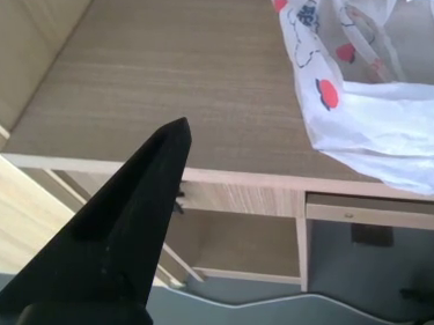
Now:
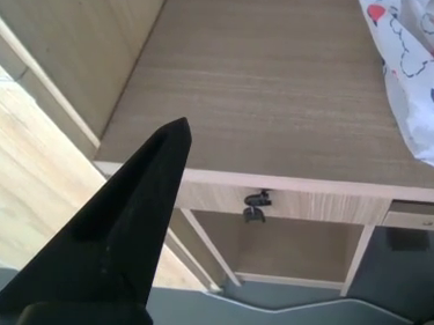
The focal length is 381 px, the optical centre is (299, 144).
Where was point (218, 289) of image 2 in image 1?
[180, 285]
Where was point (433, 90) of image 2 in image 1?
[317, 80]
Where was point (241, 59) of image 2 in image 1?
[160, 53]
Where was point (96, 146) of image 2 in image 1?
[6, 138]
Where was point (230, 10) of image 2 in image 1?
[157, 5]
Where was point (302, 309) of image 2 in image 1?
[264, 304]
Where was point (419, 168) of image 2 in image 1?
[319, 158]
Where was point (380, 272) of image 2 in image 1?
[342, 267]
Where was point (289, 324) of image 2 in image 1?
[250, 319]
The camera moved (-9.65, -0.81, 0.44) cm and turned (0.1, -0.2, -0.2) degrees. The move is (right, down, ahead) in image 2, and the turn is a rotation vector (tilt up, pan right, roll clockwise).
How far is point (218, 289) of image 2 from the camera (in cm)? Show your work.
Match in image 1: (180, 285)
Lens distortion: small
Corrected for the turn = (180, 285) rotated by (-0.1, 0.2, 0.2) degrees = (181, 285)
Disparity in x = 181 − 218 = -37 px
Pixels from centre = 181 − 299 = -118 px
Depth = (focal length × move right − pixels from centre × move ahead) / disparity = (381 × (-9.65) − (-118) × 0.44) / (-37) = (-3676.65 − (-51.92)) / (-37) = -3624.73 / (-37) = 98.0 cm
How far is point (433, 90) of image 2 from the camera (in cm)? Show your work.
Match in image 1: (317, 80)
Lens distortion: small
Corrected for the turn = (317, 80) rotated by (-0.1, 0.2, 0.2) degrees = (319, 81)
Disparity in x = 319 − 433 = -114 px
Pixels from centre = 319 − 299 = 20 px
Depth = (focal length × move right − pixels from centre × move ahead) / disparity = (381 × (-9.65) − 20 × 0.44) / (-114) = (-3676.65 − 8.8) / (-114) = -3685.45 / (-114) = 32.3 cm
